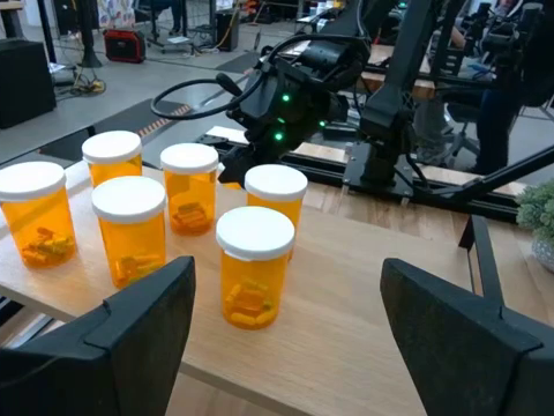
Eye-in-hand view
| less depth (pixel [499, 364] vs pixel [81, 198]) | Pixel [499, 364] |
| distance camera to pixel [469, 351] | 7.0 cm |
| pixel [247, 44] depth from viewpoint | 520.3 cm |
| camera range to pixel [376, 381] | 21.4 cm |
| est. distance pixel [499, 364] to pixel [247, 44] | 565.1 cm |
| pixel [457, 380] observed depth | 7.4 cm |
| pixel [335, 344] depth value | 23.3 cm |
